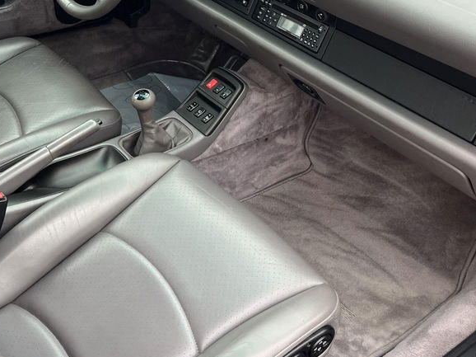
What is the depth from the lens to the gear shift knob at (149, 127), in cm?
128.3
